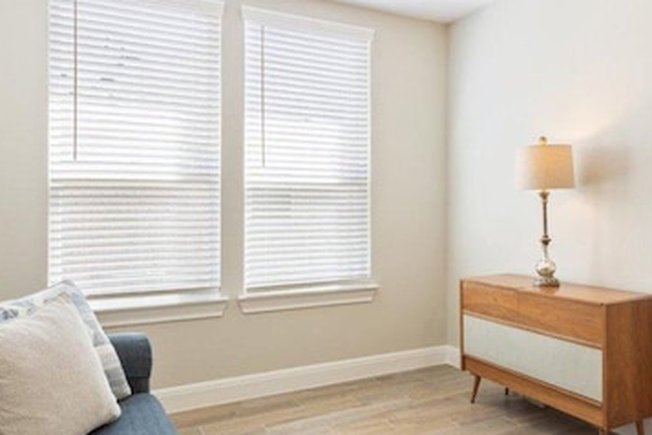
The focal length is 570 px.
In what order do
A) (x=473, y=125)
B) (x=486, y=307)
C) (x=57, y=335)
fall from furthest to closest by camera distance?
(x=473, y=125)
(x=486, y=307)
(x=57, y=335)

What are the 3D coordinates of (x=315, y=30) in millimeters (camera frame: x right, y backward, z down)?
(-53, -3948, -1270)

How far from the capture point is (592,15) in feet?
9.80

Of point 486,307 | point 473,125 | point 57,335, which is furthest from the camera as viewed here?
point 473,125

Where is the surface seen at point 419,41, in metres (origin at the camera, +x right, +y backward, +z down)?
(0.72, -4.29, -1.34)

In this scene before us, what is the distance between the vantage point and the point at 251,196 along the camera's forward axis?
3.82 meters

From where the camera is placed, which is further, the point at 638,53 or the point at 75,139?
the point at 75,139

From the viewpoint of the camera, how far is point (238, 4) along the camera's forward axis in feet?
12.3

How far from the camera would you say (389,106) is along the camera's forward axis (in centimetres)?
420

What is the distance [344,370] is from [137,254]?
154cm

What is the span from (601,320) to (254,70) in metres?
2.60

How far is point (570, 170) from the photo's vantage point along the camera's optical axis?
2.93 metres

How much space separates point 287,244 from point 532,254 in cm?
162

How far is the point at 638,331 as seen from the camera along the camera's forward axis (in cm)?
251

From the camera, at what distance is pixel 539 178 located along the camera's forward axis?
2.95m

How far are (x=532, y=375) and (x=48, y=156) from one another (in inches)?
113

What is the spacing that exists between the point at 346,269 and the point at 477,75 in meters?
1.69

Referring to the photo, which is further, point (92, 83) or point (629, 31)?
point (92, 83)

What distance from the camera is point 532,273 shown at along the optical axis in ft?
11.5

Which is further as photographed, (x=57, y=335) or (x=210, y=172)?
(x=210, y=172)

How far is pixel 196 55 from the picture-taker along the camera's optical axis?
12.1 ft

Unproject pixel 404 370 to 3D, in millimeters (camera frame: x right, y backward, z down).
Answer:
(594, -4193, 1127)

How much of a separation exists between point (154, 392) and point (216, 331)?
47cm
